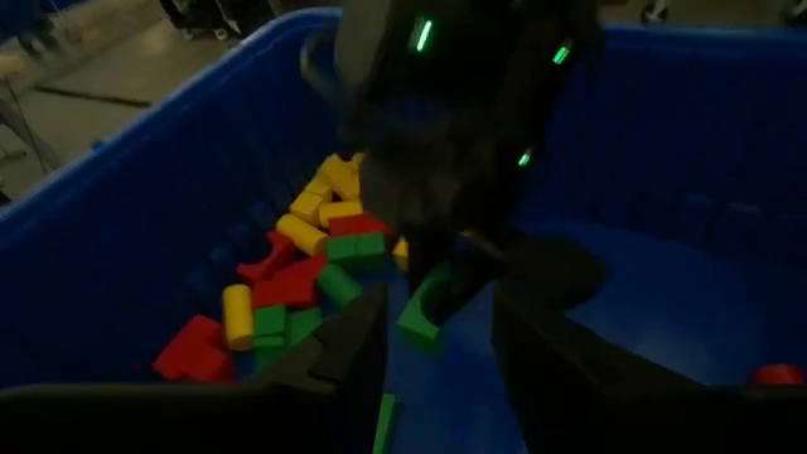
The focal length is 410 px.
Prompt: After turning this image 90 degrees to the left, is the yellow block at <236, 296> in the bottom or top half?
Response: Bottom.

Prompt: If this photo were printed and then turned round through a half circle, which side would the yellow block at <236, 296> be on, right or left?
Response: Right.

